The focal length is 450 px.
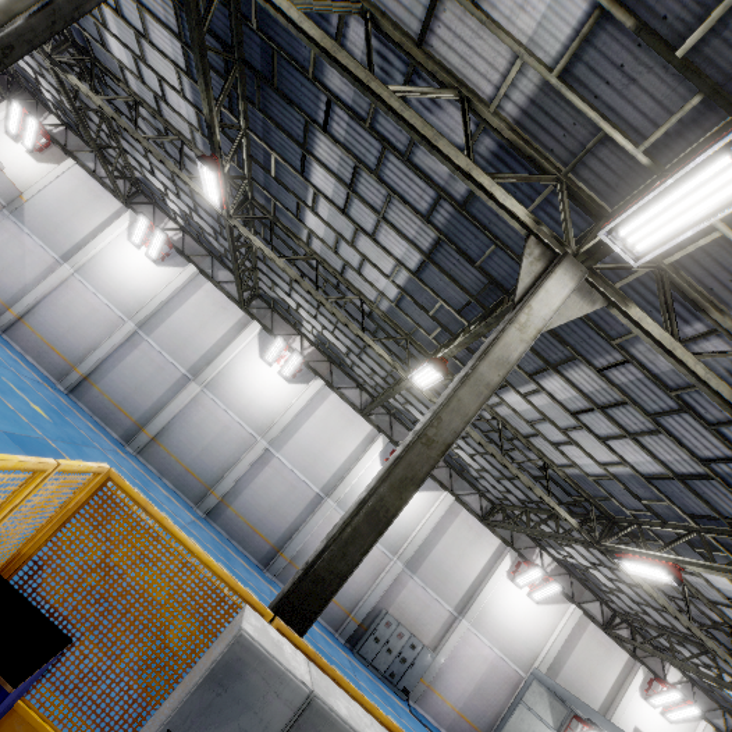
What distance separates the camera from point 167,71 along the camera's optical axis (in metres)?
12.1

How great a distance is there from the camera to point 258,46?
9.21 m

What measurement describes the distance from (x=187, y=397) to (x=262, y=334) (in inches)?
177

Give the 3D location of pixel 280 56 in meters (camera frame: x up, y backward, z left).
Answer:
(5.99, -9.01, 1.71)

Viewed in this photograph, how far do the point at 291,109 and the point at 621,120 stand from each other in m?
6.70

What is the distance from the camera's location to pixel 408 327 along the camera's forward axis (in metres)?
13.9

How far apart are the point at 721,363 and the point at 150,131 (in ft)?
57.7

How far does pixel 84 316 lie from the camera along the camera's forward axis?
19433 millimetres

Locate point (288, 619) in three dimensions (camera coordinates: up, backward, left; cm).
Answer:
(-272, -453, 83)

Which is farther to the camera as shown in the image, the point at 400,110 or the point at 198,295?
the point at 198,295

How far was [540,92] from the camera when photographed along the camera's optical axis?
6377mm

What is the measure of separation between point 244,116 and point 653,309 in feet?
32.3

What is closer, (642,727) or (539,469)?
(539,469)

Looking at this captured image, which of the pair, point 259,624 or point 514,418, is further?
point 514,418

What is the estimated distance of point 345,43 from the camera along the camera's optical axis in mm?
7819

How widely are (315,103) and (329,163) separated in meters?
1.34

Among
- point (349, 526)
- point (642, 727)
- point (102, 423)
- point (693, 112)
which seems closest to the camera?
point (349, 526)

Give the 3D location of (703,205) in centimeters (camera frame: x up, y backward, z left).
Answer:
(151, -458, -319)

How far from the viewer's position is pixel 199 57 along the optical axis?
8.67 meters

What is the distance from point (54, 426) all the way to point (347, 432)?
11616mm

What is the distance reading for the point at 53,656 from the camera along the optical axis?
9.30 ft

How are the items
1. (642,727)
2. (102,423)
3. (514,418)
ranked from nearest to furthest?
(514,418) → (102,423) → (642,727)

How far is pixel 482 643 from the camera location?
1951 cm
